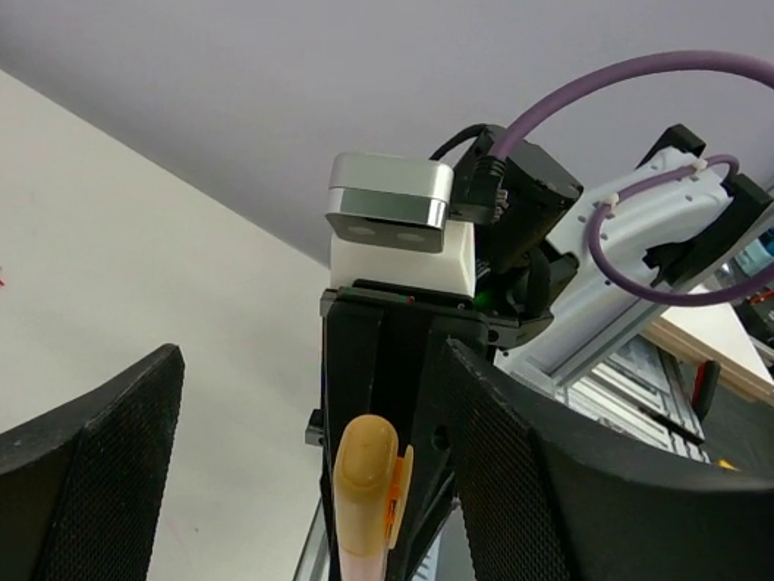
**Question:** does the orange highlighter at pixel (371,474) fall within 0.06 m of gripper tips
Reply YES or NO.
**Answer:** YES.

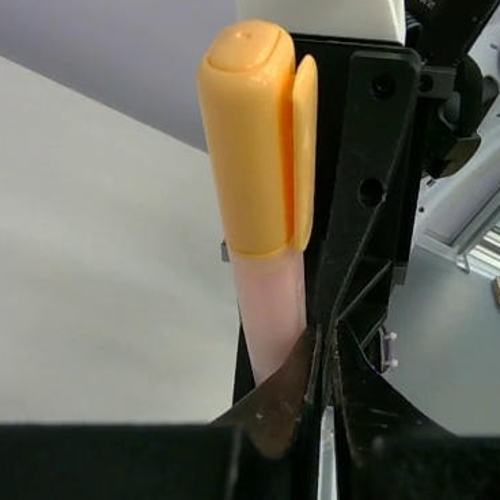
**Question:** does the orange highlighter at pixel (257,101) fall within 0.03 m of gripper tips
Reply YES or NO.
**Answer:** NO.

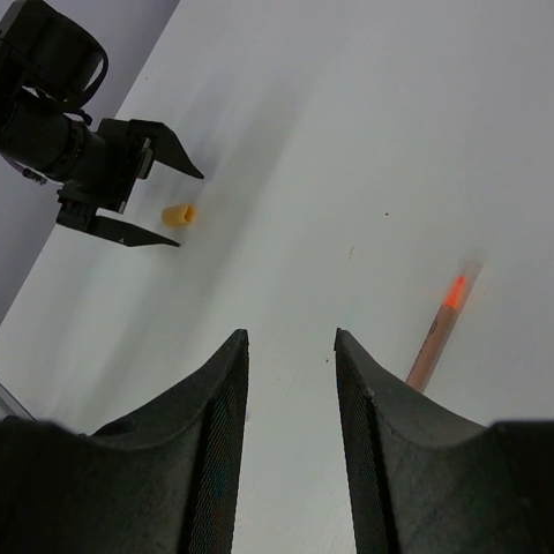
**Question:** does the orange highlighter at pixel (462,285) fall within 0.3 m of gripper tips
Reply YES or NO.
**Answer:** YES.

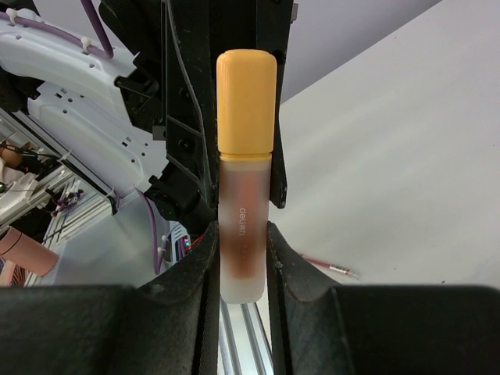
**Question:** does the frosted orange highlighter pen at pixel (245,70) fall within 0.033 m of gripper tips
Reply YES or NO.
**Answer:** NO.

